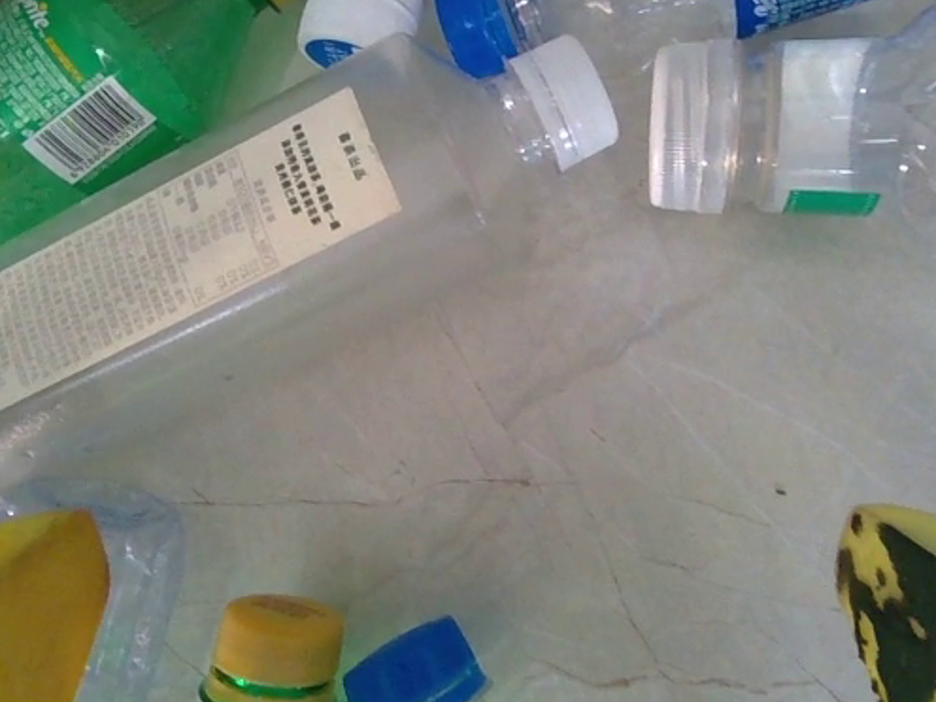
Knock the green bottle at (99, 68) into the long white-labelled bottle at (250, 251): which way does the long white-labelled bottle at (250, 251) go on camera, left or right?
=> right
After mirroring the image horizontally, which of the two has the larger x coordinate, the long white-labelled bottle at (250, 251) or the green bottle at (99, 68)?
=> the green bottle
